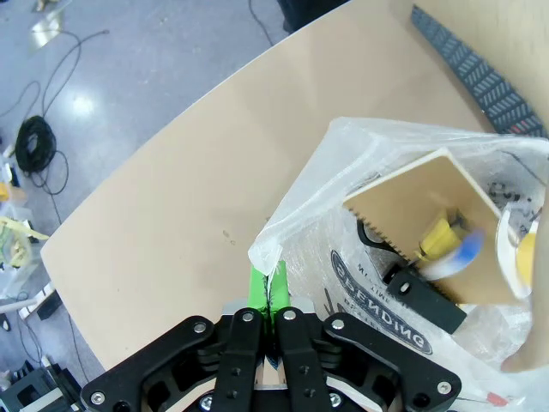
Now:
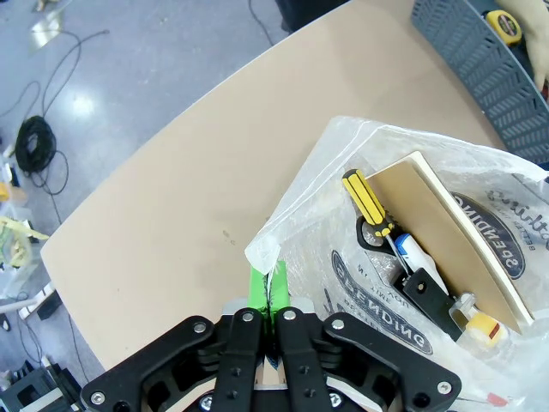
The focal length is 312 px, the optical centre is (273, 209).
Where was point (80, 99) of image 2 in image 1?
[79, 100]
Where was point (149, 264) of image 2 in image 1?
[149, 264]
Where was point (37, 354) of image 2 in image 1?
[37, 354]
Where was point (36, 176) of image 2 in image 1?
[36, 176]
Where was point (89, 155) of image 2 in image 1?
[89, 155]
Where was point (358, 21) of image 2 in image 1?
[358, 21]
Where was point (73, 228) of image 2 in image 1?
[72, 228]
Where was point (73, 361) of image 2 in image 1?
[73, 361]
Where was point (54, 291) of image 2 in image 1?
[54, 291]
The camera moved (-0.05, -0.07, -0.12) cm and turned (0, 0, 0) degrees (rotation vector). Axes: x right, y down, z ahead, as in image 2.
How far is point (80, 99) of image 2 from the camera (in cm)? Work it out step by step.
In image 1: (79, 100)
Lens distortion: too large to triangulate
Depth by eye ≈ 143.3 cm
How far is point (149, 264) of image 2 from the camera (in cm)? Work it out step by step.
In image 1: (149, 264)
Lens distortion: too large to triangulate
Depth by eye ≈ 40.3 cm
